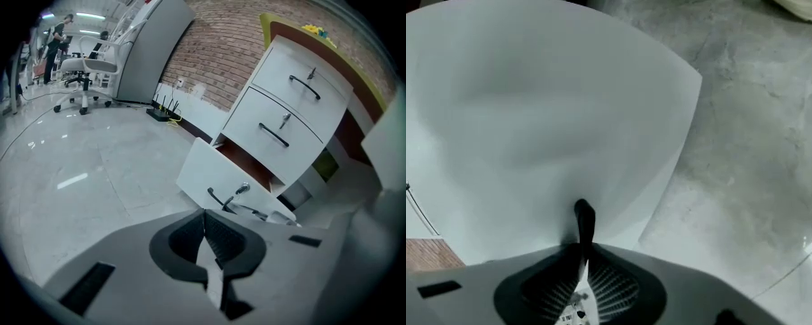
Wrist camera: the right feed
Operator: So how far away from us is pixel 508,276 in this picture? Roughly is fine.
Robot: around 4 centimeters
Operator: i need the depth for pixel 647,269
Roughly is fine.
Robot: around 6 centimeters
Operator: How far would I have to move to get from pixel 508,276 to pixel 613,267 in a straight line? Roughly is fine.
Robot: around 6 centimeters
